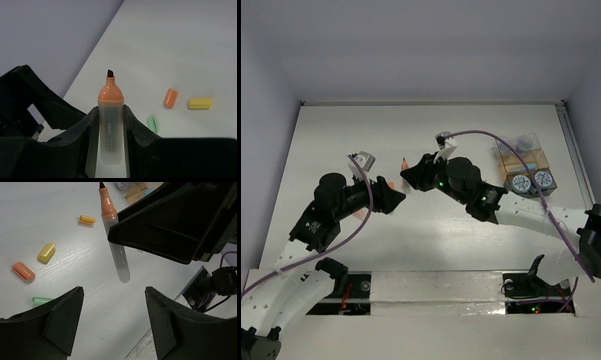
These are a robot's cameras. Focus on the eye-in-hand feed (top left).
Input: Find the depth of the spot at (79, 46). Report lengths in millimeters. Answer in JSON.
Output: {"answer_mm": 639}
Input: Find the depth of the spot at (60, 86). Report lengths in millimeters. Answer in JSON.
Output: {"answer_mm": 654}
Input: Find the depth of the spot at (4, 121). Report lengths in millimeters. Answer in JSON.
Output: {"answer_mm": 167}
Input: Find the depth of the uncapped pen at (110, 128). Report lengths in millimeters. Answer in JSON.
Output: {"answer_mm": 144}
